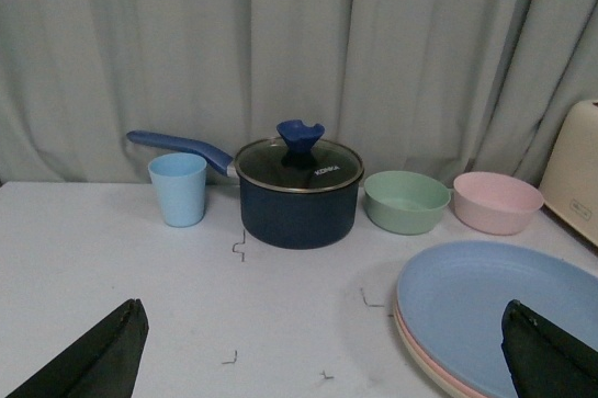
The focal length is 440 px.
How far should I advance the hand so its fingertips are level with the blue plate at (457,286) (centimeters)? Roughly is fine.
approx. 30 cm

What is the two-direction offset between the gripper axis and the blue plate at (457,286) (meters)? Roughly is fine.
right: 0.20 m / down: 0.25 m

